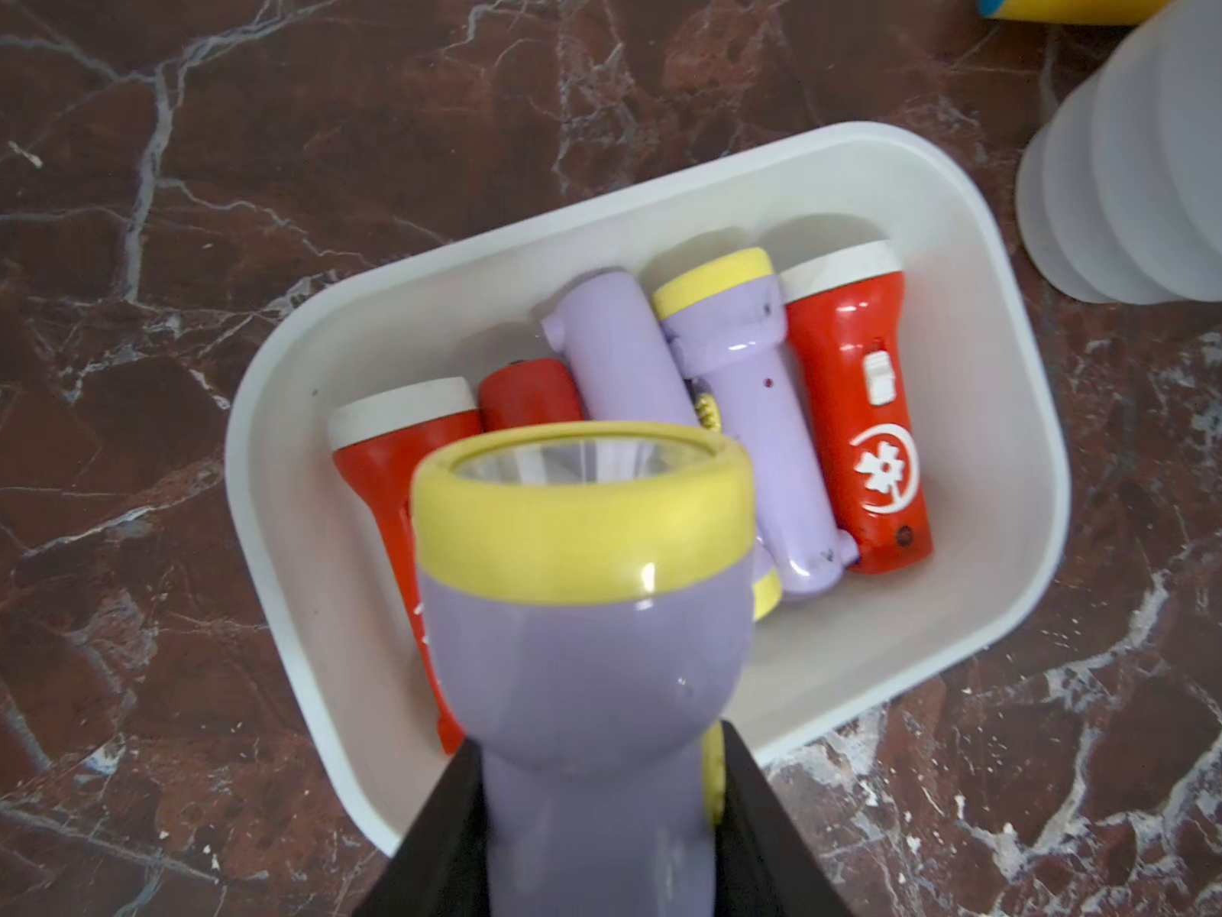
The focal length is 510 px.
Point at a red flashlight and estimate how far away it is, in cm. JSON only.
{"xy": [845, 288], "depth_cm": 18.1}
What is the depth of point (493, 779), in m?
0.068
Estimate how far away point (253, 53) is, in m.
0.194
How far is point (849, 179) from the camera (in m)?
0.178
